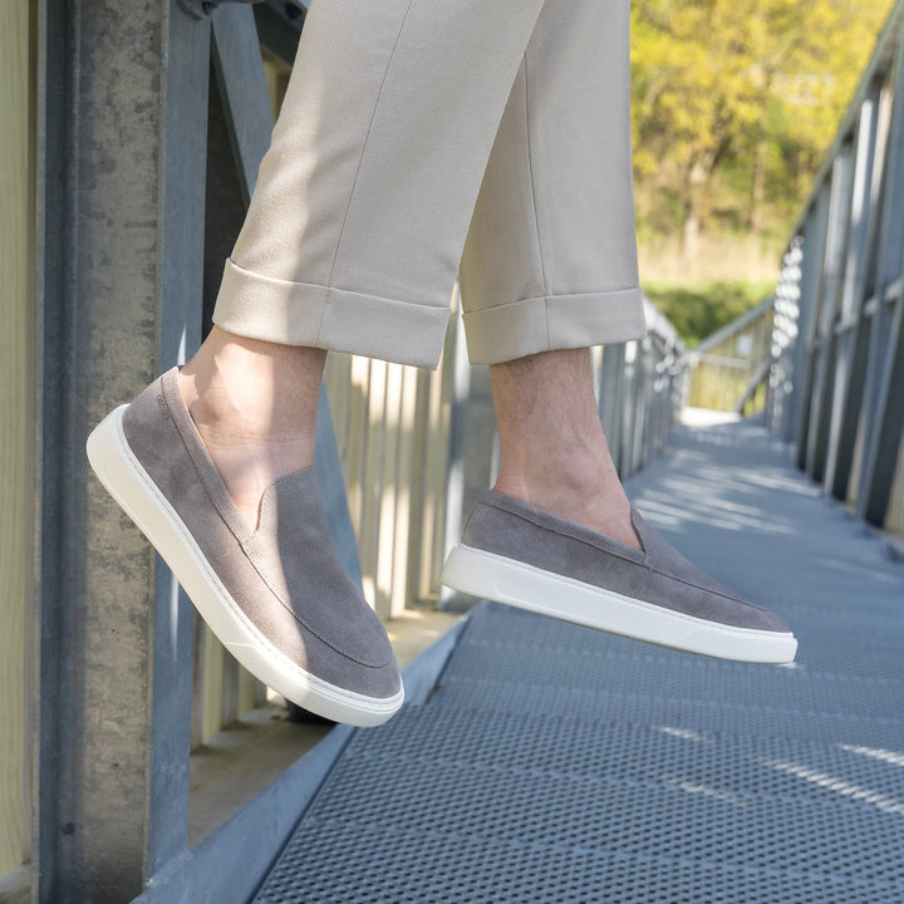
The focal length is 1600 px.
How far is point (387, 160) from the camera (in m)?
1.065
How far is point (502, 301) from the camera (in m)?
1.254
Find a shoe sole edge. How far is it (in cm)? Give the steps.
Location: (608, 609)
Edges: (445, 564), (794, 657)
Span in pixels = √((794 - 445)² + (657 - 564)²) = 361 px
True span ≈ 30.0 cm
Distance = focal length × true span / span in pixels = 1600 × 30.0 / 361 = 133.0 cm
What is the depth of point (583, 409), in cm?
128.2
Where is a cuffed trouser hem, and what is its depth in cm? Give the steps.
Location: (329, 318)
Edges: (219, 298), (442, 338)
Span in pixels = √((442 - 219)² + (338 - 298)²) = 227 px
True span ≈ 15.2 cm
Distance = focal length × true span / span in pixels = 1600 × 15.2 / 227 = 107.1 cm
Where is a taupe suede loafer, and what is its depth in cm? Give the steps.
Location: (246, 564)
Edges: (116, 411), (387, 717)
Span in pixels = √((387 - 116)² + (717 - 411)²) = 409 px
True span ≈ 28.6 cm
Distance = focal length × true span / span in pixels = 1600 × 28.6 / 409 = 111.9 cm
